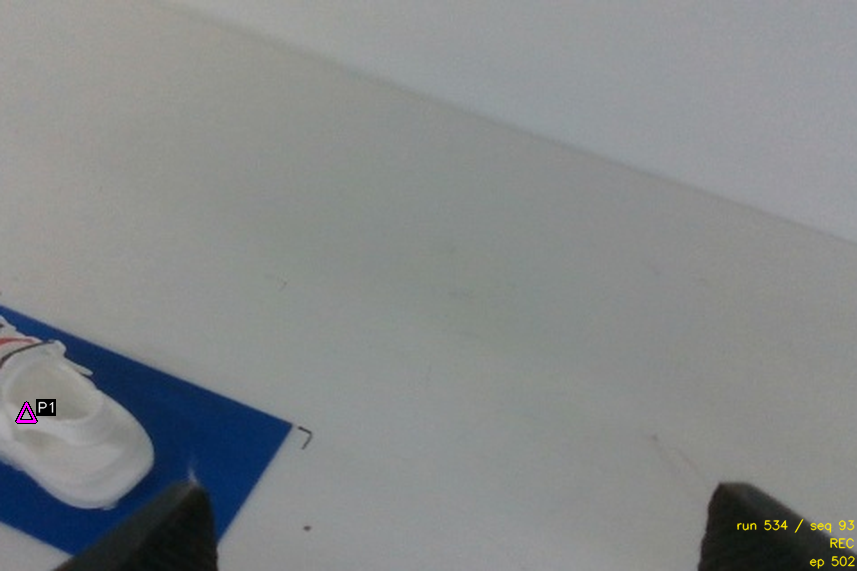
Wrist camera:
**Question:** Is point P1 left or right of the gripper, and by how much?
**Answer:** Roughly 17.7 centimetres left.

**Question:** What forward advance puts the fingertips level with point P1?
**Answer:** I'd say 21.5 centimetres.

